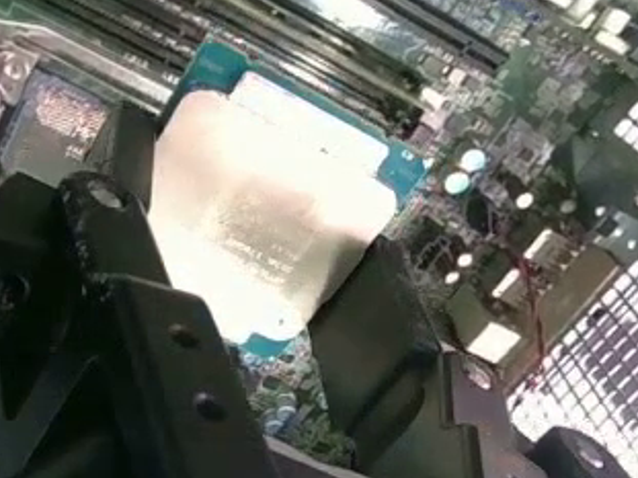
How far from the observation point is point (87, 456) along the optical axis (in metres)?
0.075

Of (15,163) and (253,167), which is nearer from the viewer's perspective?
(253,167)

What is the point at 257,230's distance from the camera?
5.63 inches

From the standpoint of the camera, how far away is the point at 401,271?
0.146 m

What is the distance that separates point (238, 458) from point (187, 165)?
71 millimetres

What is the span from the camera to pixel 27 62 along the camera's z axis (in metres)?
0.245

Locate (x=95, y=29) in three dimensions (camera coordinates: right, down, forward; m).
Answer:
(-0.069, -0.065, 0.246)

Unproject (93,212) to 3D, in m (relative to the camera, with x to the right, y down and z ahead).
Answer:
(-0.029, -0.003, 0.102)

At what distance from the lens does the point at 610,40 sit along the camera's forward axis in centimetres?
20.3

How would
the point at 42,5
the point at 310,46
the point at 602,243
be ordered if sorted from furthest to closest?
the point at 602,243
the point at 310,46
the point at 42,5

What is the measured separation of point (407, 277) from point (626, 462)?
0.132 m

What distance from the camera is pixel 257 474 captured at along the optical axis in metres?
0.073

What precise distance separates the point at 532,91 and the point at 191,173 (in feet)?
0.580

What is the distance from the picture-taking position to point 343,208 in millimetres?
143

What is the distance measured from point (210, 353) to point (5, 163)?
0.201 meters

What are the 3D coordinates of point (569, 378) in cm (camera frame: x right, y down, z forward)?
(8.0, 4.6, 27.8)

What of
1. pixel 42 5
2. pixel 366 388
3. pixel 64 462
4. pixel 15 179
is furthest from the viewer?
pixel 42 5

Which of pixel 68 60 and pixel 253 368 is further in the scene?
pixel 253 368

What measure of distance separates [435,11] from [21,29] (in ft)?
0.422

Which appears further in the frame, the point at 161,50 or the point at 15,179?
the point at 161,50

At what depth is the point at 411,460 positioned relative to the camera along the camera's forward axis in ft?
0.365

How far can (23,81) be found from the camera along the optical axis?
0.811 feet

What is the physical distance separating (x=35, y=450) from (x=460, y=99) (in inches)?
8.55
